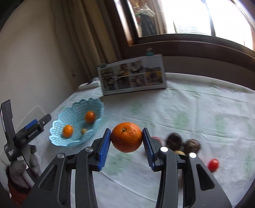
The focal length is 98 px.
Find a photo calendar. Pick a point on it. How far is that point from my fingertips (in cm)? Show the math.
Where the fingertips would meet: at (127, 132), depth ≈ 12.9 cm
Photo calendar: at (132, 75), depth ≈ 39.4 cm
Ahead = object depth − fingertip depth = 39.4 − 12.9 = 26.5 cm
Right of the fingertips ≈ 2.2 cm
Down from the fingertips ≈ -16.1 cm
Straight-line distance = √(ahead² + right² + down²) = √(26.5² + 2.2² + (-16.1)²) = 31.1 cm
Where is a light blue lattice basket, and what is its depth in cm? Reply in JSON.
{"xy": [76, 105], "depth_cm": 36.4}
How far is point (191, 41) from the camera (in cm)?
45.1
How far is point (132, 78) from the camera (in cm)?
39.8
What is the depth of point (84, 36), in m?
0.67
